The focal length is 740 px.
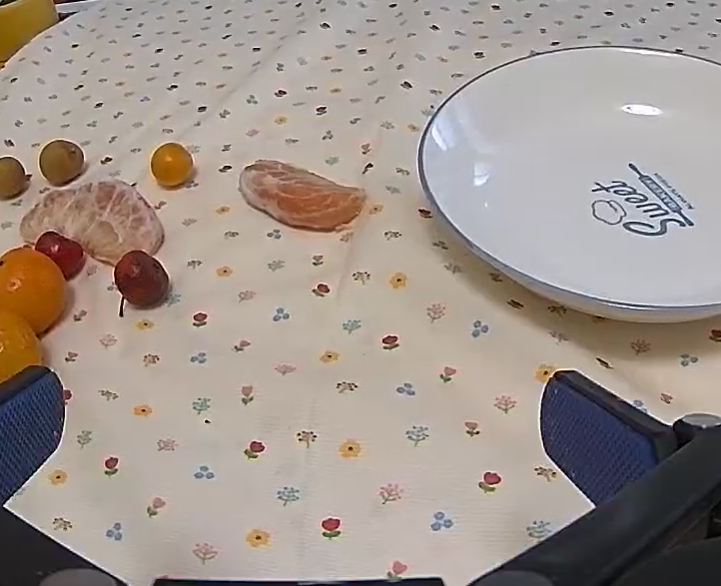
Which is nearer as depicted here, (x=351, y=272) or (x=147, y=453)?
(x=147, y=453)

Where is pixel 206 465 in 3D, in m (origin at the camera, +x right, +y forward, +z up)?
(-0.056, 0.269, -0.065)

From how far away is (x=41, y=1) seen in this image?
1.942ft

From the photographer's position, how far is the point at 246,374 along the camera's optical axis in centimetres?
29.8

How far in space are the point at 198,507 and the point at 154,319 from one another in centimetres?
10.5

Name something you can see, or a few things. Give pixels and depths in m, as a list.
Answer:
- empty white plate (638, 177): 0.355 m

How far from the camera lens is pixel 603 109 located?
38.1 centimetres

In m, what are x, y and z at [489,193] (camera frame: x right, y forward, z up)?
(0.062, 0.349, 0.047)

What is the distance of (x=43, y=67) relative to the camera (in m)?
0.53

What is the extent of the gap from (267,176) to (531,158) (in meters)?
0.13

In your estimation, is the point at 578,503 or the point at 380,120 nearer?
the point at 578,503

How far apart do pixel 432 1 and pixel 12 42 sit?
0.37 m

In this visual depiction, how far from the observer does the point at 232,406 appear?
288 millimetres

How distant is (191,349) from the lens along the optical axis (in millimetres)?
313

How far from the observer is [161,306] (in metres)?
0.34

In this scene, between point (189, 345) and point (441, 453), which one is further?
point (189, 345)

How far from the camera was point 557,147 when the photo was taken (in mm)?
374

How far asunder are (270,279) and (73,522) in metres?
0.14
